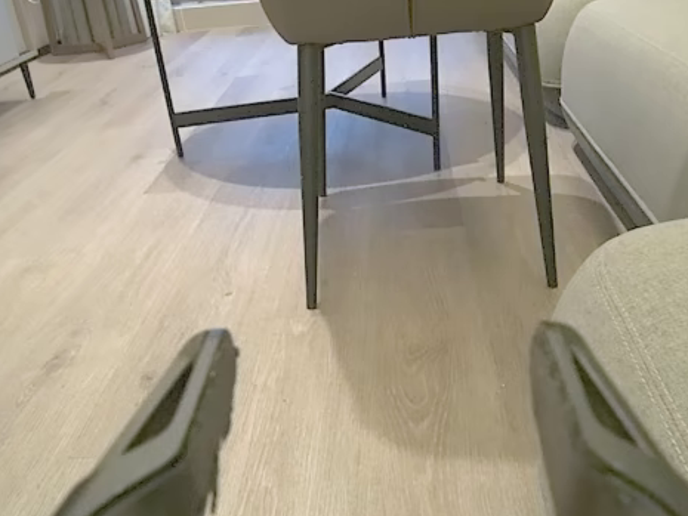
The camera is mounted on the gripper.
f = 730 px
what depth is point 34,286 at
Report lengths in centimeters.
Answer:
Around 132.3 centimeters.
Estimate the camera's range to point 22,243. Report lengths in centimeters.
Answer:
Around 149.9 centimeters.
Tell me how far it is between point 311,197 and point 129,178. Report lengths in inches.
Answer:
Around 31.8 inches.
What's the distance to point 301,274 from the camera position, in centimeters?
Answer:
Around 123.3 centimeters.
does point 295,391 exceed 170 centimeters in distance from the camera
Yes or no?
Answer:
No.
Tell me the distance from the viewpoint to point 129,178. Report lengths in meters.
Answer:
Around 1.755 meters.
